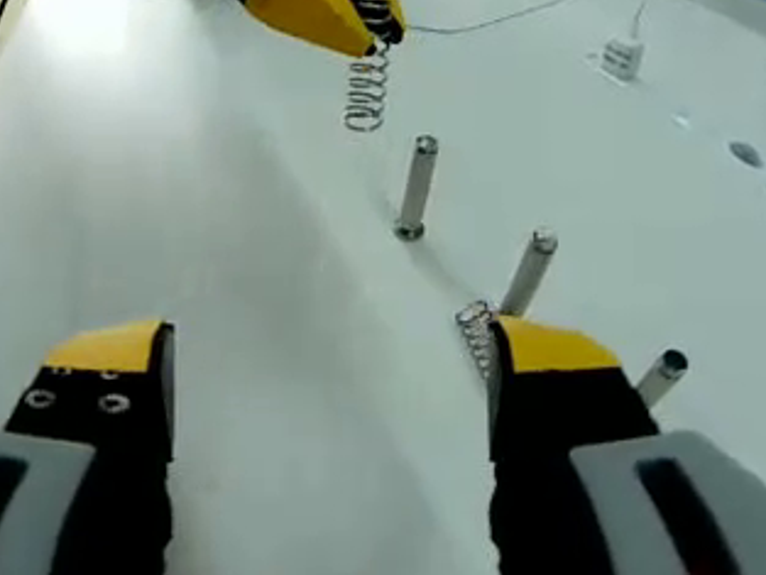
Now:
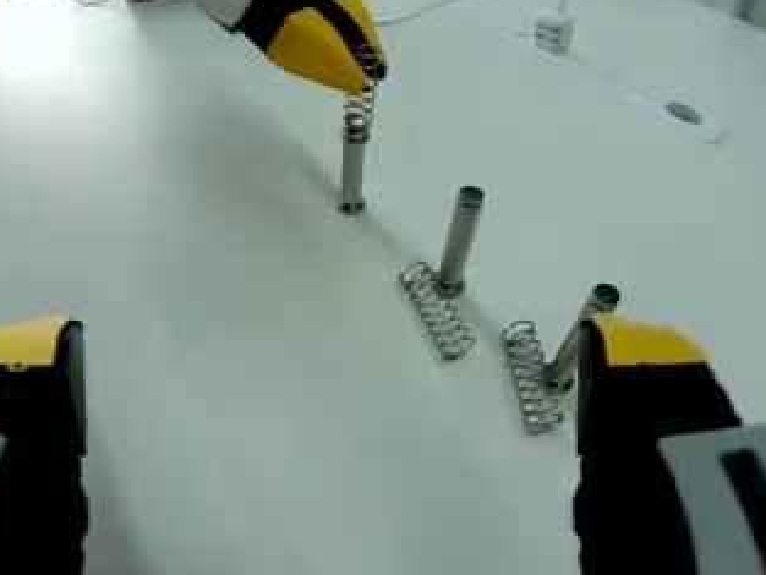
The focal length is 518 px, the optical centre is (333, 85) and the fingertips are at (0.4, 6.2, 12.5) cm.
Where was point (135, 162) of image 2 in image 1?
[179, 156]
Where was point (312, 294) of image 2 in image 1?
[360, 324]
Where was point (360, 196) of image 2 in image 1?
[421, 221]
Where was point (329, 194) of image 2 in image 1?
[387, 215]
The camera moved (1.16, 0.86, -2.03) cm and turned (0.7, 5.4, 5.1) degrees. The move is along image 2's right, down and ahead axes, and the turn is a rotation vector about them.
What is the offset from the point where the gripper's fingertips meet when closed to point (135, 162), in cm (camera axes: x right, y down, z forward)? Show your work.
Same point in image 1: (179, 156)
Lens distortion: too large to triangulate
Depth by eye ~ 31.4 cm
Right of the camera ~ -12.7 cm
Down from the camera ~ 5.0 cm
Offset = (right, down, depth) - fingertips = (-12.7, 5.0, 31.4) - (0.4, 6.2, 12.5) = (-13.1, -1.2, 18.9) cm
Would the fingertips close on that exact spot? no
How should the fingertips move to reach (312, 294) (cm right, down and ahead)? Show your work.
Same point in image 1: (360, 324)
Lens distortion: too large to triangulate
Depth by eye ~ 22.6 cm
Right of the camera ~ -1.0 cm
Down from the camera ~ 9.7 cm
Offset = (right, down, depth) - fingertips = (-1.0, 9.7, 22.6) - (0.4, 6.2, 12.5) = (-1.4, 3.5, 10.1) cm
Would the fingertips close on that exact spot? no
